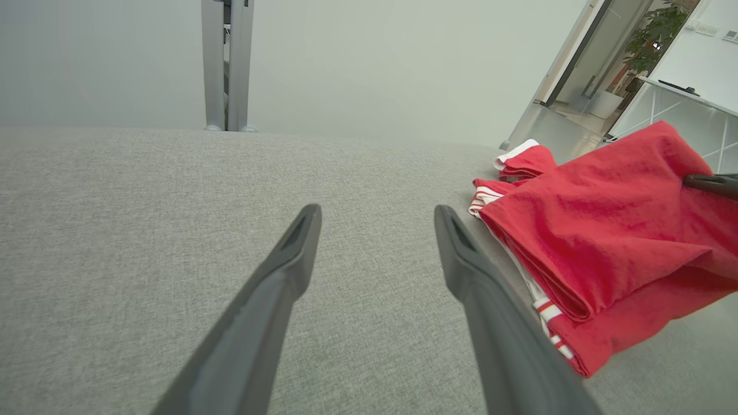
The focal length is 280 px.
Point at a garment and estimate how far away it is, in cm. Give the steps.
Position in the image: (621, 238)
Edges: (575, 159), (670, 319)
Apparent size = √((670 − 575)² + (319 − 159)²) = 186 px
Actual size ≈ 15.0 cm
Depth = focal length × actual size ÷ apparent size = 280 × 15.0 ÷ 186 = 22.6 cm
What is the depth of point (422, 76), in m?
0.744
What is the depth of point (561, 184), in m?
0.257
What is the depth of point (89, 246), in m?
0.155
